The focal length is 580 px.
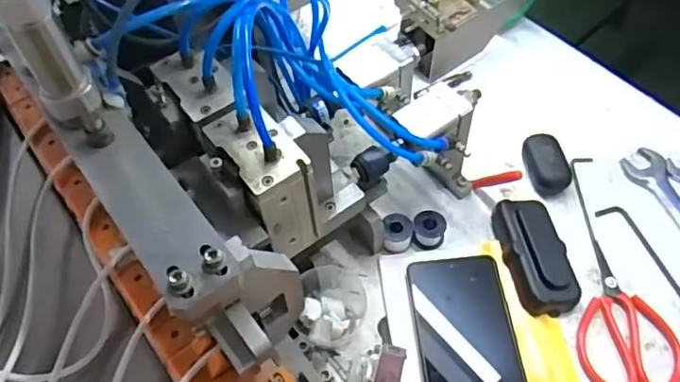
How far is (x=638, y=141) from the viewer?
23.21 inches

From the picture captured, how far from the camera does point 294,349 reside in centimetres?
43.3

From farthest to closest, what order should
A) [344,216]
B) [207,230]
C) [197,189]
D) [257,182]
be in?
[344,216]
[197,189]
[257,182]
[207,230]

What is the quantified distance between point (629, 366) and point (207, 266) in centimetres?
35.7

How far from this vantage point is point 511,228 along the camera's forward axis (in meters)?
0.52

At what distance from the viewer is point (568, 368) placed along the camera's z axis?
46.7 cm

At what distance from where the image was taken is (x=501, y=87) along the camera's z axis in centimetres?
64.5

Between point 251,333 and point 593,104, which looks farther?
point 593,104

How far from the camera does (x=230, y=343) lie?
32.6 cm

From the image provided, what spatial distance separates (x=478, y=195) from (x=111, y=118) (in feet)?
1.15

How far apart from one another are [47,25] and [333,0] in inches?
18.80

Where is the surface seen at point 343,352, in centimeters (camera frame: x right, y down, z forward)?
(0.3, 13.5, 48.5)

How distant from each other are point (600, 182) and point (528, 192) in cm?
7.0

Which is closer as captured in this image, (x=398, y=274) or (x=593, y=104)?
(x=398, y=274)

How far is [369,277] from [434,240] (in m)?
0.07

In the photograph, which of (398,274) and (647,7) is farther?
(647,7)

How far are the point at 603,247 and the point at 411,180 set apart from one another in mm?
187

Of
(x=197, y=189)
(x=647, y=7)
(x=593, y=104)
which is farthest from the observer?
(x=647, y=7)

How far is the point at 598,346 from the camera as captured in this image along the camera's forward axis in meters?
0.48

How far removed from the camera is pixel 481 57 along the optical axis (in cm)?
67.0

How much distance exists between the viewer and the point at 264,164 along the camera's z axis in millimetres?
365

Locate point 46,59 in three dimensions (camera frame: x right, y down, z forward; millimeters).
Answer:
(-162, -73, 321)

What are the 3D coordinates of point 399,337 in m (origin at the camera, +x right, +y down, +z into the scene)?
(0.050, 0.122, 0.484)
